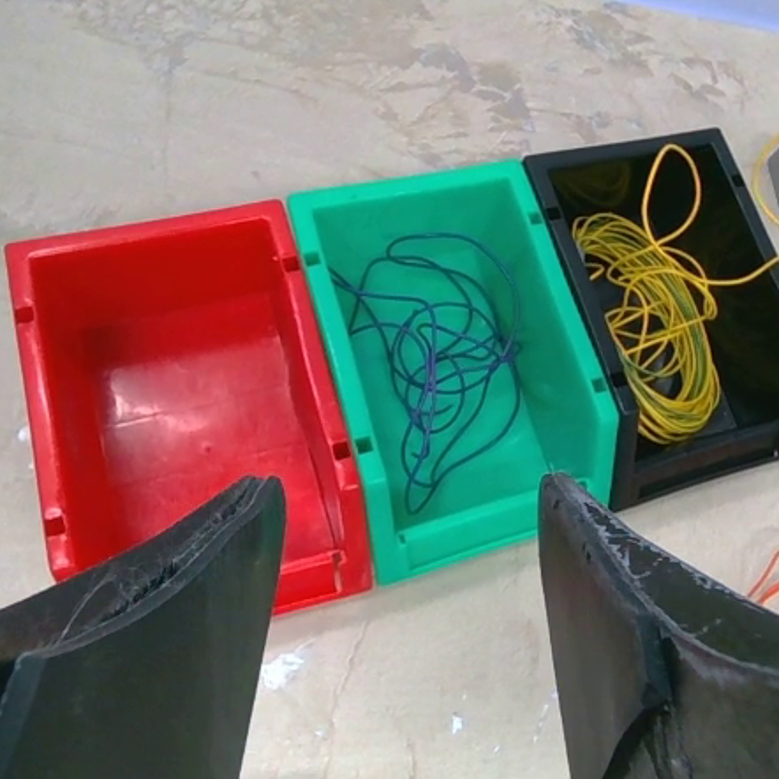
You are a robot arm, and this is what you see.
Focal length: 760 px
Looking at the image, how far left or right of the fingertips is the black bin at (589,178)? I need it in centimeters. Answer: Right: 8.4 cm
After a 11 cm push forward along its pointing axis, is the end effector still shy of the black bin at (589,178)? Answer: Yep
